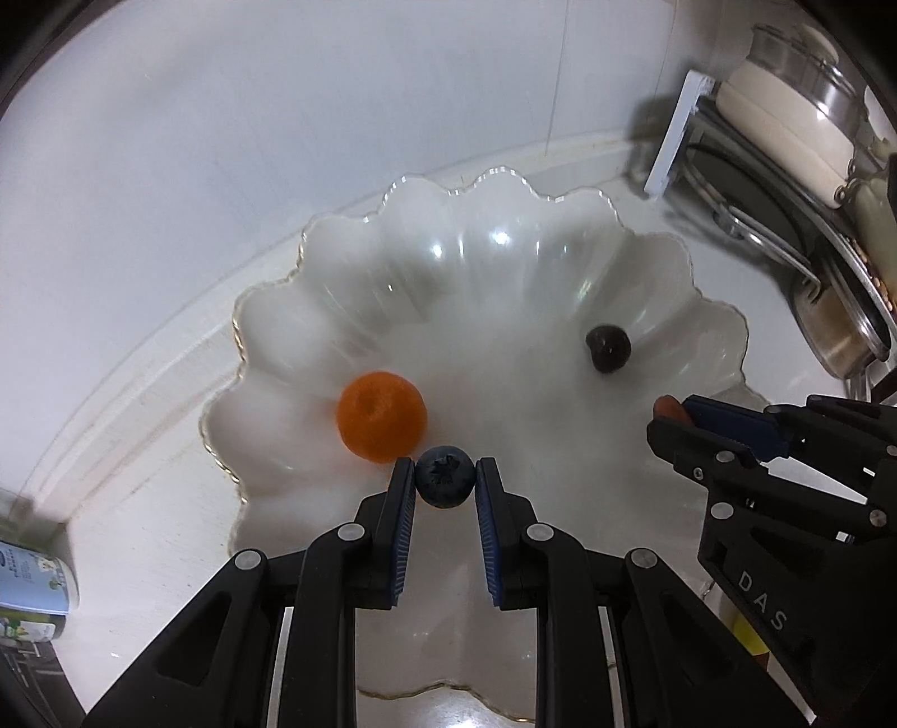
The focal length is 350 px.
<question>gripper aperture needed for the orange citrus fruit at pixel (380, 416)?</question>
<answer>Best guess: 47 mm.</answer>
<question>Which of these two is further from the camera: the scalloped white bowl, the dark round fruit at pixel (607, 349)?</question>
<answer>The dark round fruit, it's more distant.</answer>
<question>How far do you reckon the orange citrus fruit at pixel (380, 416) is from the blueberry at pixel (446, 476)?</question>
<answer>They're about 55 mm apart.</answer>
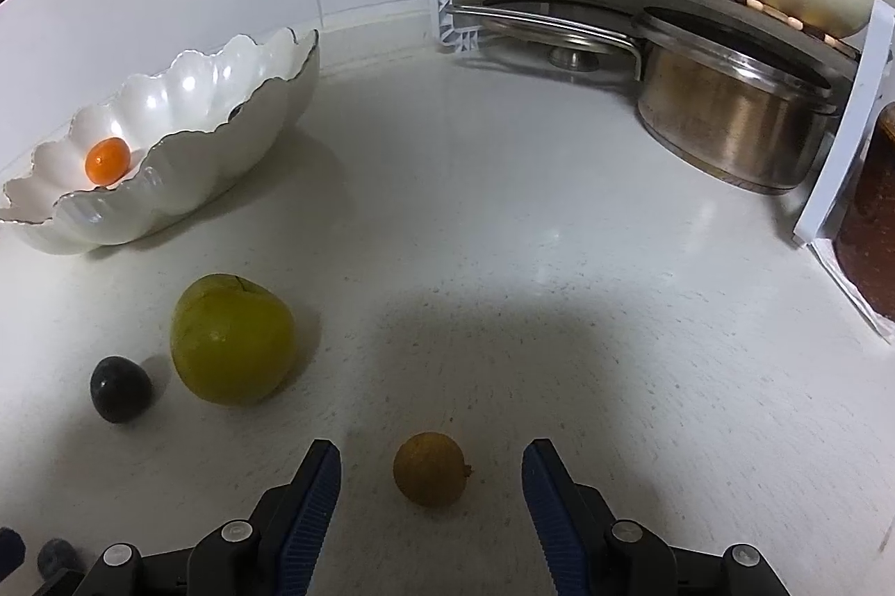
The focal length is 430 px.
<question>Which of these two is further from the camera: the small brown longan, the orange?</question>
<answer>The orange, it's more distant.</answer>
<question>How far do you reckon the bowl at pixel (196, 162) is from the small brown longan at pixel (429, 469)?</question>
<answer>They're about 191 mm apart.</answer>
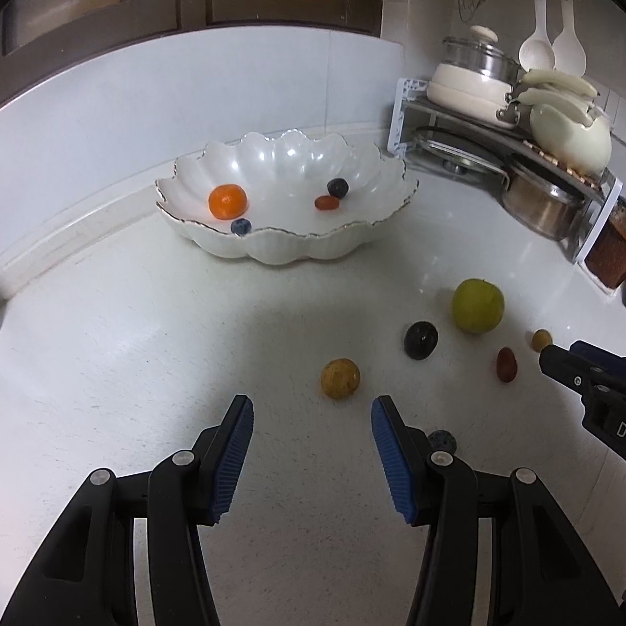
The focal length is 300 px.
<question>Which of these two is further from the camera: the small yellow-brown fruit at pixel (340, 378), the white scalloped bowl?</question>
<answer>The white scalloped bowl, it's more distant.</answer>
<question>How far do you reckon the blueberry at pixel (442, 439) is from the white scalloped bowl at pixel (287, 246)?</question>
<answer>They're about 178 mm apart.</answer>
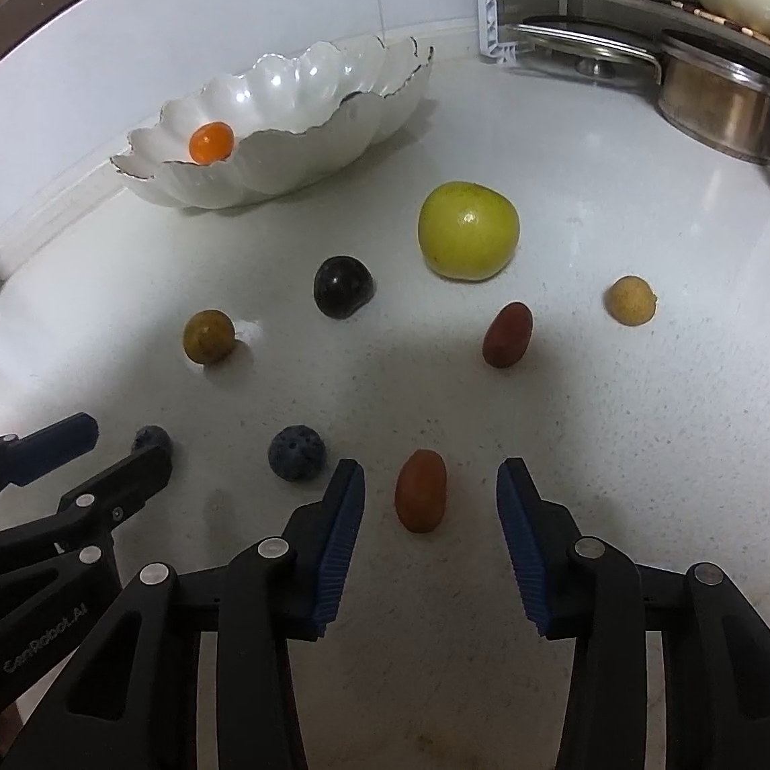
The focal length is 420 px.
<question>Which of these two is further from the camera: the reddish-brown oval fruit at pixel (420, 490), the green round fruit at pixel (469, 231)?</question>
<answer>The green round fruit, it's more distant.</answer>
<question>How far do you reckon the black plum at pixel (343, 287) is from the brown-yellow ball at pixel (208, 337)?</question>
<answer>They're about 70 mm apart.</answer>
